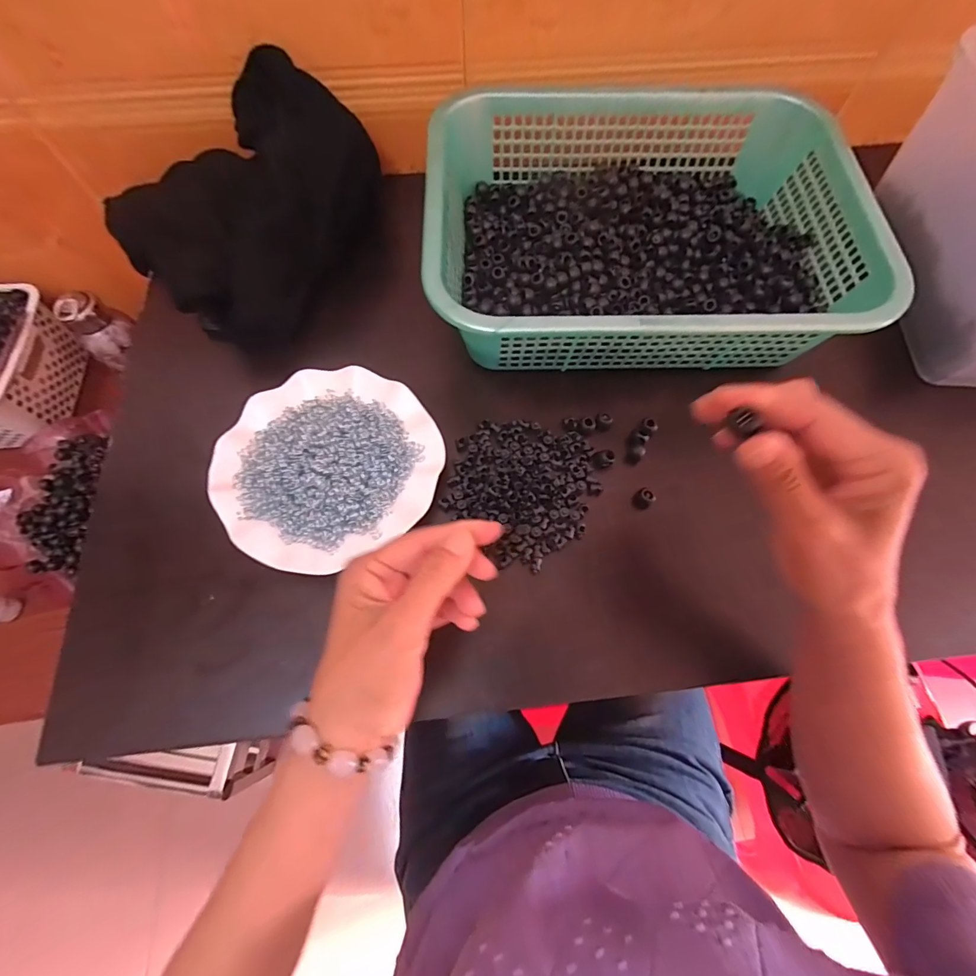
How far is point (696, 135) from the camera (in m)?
0.378
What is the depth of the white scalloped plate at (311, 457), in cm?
37.9
